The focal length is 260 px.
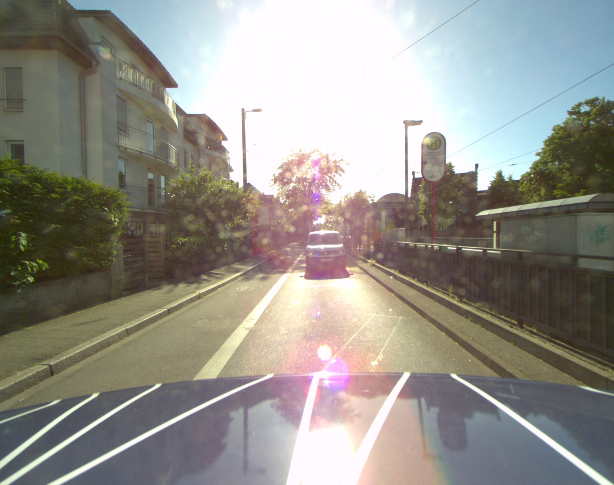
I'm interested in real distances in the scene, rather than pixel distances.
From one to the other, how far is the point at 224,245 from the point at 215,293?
16.8 ft

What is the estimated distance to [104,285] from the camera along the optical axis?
6.09m

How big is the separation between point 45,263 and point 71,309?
1.03m

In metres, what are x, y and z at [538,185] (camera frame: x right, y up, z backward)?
(35.64, 8.75, -39.16)

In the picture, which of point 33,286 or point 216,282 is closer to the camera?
point 33,286

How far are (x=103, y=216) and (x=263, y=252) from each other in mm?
17941

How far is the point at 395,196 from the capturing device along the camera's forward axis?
38.0 feet

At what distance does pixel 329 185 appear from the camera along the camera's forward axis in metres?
49.0

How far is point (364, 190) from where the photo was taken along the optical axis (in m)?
64.3

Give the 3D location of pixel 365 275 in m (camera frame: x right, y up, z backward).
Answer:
(2.33, -1.28, -10.27)

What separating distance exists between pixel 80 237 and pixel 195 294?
3086 millimetres

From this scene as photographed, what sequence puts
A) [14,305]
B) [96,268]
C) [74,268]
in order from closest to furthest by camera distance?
[14,305], [74,268], [96,268]

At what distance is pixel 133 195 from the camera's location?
13.3 metres

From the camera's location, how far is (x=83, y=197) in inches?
213

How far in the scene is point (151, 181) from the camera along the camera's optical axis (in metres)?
18.0

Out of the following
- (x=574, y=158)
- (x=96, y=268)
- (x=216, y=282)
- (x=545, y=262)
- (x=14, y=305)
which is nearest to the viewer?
(x=545, y=262)

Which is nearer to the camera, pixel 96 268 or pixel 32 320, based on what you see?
pixel 32 320

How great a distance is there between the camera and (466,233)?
1467 inches

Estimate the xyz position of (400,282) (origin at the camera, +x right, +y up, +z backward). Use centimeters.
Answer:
(267, -113, -741)

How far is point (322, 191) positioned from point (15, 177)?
4562 centimetres

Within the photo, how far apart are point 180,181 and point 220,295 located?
12485 millimetres

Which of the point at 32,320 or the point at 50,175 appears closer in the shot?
the point at 32,320

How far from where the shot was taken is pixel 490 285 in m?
3.70
